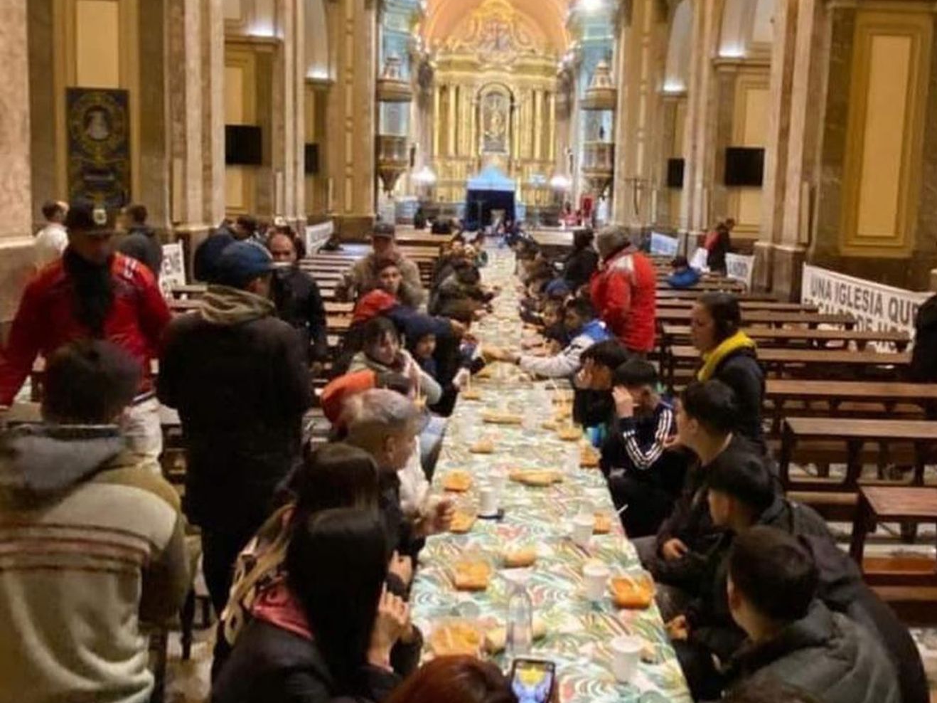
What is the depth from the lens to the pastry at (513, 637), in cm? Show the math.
Opposite edges: (484, 634), (545, 637)
Physical size across the line of sight ≈ 15.3 cm
Size in the image = √((545 − 484)² + (637 − 634)²) = 61 px
Focal length ≈ 920 px
Depth = focal length × physical size / size in the image = 920 × 15.3 / 61 = 230.8 cm
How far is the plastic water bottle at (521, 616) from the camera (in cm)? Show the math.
Opposite edges: (522, 582), (518, 657)
Physical size across the line of sight ≈ 18.7 cm
Size in the image = √((522 − 518)² + (657 − 582)²) = 75 px
Depth = focal length × physical size / size in the image = 920 × 18.7 / 75 = 229.4 cm
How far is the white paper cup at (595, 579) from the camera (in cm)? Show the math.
Opposite edges: (595, 562), (595, 602)
Physical size across the line of sight ≈ 11.4 cm
Size in the image = 602 − 562 = 40 px
Depth = focal length × physical size / size in the image = 920 × 11.4 / 40 = 262.2 cm
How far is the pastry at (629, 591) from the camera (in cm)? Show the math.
Opposite edges: (610, 592), (654, 592)
Physical size across the line of sight ≈ 12.3 cm
Size in the image = 654 − 610 = 44 px
Depth = focal length × physical size / size in the image = 920 × 12.3 / 44 = 257.2 cm
